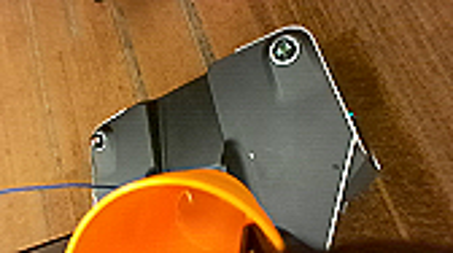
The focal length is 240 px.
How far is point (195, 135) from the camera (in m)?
0.550
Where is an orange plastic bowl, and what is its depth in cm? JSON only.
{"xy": [179, 211], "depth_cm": 16.2}
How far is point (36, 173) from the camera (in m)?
1.237
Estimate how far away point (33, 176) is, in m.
1.245
